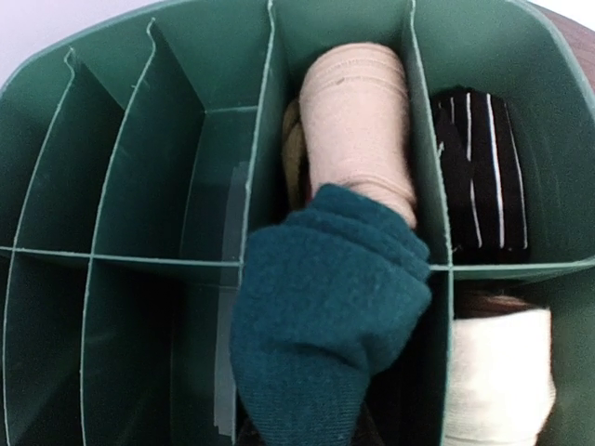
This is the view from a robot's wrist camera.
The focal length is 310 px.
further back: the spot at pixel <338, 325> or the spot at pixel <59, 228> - the spot at pixel <59, 228>
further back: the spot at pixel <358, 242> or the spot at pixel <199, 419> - the spot at pixel <199, 419>
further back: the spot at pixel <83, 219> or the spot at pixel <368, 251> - the spot at pixel <83, 219>
